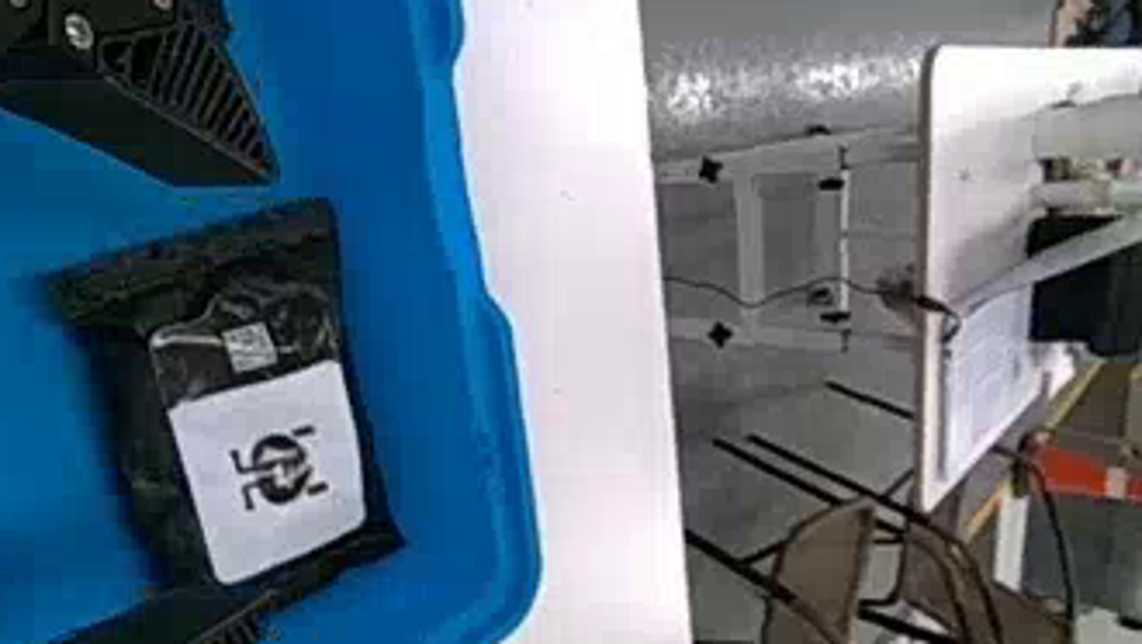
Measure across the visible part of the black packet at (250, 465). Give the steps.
Actual span ≈ 13.3 cm
Edges: (187, 236), (287, 599)
Span in the image = √((287 - 187)² + (599 - 236)²) = 377 px
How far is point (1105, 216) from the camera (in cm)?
114.0
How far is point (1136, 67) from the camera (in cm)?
157.4
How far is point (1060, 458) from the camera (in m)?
4.166
